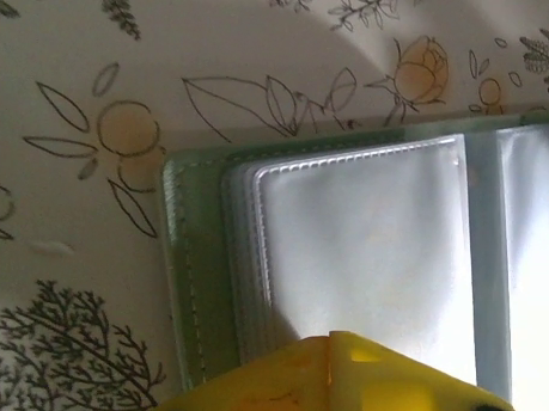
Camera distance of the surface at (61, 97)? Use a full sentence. From the lens, the surface at (61, 97) is about 8.2 cm away.
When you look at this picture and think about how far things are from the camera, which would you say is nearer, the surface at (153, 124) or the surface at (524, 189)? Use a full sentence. Between the surface at (524, 189) and the surface at (153, 124), the nearer to the camera turns out to be the surface at (153, 124).
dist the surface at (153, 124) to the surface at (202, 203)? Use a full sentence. The real-world distance between the surface at (153, 124) and the surface at (202, 203) is approximately 1.8 cm.
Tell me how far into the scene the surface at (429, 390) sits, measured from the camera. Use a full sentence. From the lens, the surface at (429, 390) is about 6.8 cm away.
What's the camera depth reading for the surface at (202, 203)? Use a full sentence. From where the picture was taken, the surface at (202, 203) is about 9.4 cm away.
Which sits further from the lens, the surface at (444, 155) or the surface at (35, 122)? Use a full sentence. Of the pair the surface at (35, 122) and the surface at (444, 155), the one farther out is the surface at (444, 155).
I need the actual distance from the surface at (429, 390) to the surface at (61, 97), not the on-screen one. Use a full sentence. A straight line from the surface at (429, 390) to the surface at (61, 97) would be 7.6 cm long.
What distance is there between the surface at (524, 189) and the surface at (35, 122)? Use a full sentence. In the real scene, the surface at (524, 189) and the surface at (35, 122) are separated by 12.2 cm, point to point.
